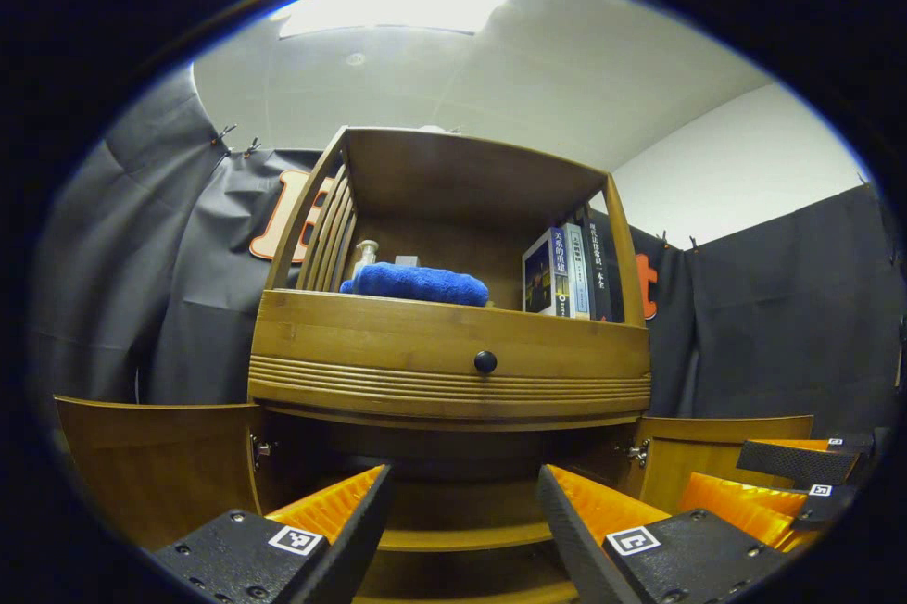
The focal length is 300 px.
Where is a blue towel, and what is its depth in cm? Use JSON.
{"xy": [417, 283], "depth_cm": 36.2}
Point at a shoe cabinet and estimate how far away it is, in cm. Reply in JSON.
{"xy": [450, 368], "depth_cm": 32.1}
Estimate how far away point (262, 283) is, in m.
0.597
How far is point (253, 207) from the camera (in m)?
0.598
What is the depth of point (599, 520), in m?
0.084
